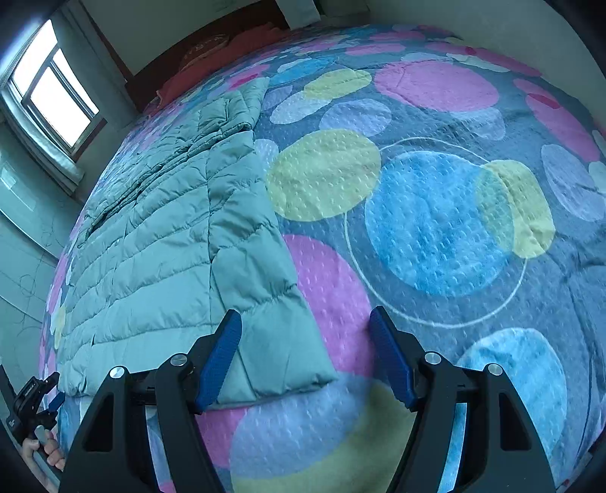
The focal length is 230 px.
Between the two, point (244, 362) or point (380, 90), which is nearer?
point (244, 362)

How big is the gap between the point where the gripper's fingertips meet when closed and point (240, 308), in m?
0.042

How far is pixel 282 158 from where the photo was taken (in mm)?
210

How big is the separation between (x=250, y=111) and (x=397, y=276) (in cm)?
28.2

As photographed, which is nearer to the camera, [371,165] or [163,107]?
[371,165]

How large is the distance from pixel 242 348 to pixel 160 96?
1874mm

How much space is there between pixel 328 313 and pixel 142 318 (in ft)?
0.478

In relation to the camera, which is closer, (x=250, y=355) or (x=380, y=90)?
(x=250, y=355)

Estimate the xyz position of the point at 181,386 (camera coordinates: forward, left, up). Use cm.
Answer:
(5.8, 4.0, -4.2)

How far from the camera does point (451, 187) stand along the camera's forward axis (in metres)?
0.134

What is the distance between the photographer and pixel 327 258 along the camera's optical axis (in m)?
0.144

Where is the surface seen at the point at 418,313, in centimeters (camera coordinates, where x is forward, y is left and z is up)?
(11.1, -5.9, -3.1)

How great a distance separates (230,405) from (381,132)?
234 mm

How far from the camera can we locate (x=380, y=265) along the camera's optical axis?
130mm

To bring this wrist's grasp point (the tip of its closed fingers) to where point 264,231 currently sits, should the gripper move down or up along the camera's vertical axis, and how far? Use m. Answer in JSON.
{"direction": "up", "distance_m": 0.052}

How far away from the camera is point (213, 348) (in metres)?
0.082

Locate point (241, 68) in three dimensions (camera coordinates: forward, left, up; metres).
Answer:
(0.625, 0.239, 0.684)

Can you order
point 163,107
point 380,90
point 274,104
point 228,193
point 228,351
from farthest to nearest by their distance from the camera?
point 163,107
point 274,104
point 380,90
point 228,193
point 228,351

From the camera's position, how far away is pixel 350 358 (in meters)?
0.110

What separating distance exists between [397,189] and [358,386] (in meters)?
0.127

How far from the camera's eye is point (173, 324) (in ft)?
0.454

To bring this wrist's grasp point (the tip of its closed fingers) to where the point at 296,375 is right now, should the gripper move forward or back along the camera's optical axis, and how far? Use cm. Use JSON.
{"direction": "back", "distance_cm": 2.4}

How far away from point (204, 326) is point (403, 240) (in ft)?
0.441

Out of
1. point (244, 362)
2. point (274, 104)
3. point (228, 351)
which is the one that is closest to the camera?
point (228, 351)

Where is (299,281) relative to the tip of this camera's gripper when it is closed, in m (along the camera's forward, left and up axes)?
(0.013, 0.006, 0.020)

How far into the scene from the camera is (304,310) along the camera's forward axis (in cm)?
12.5

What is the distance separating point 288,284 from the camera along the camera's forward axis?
0.434 feet
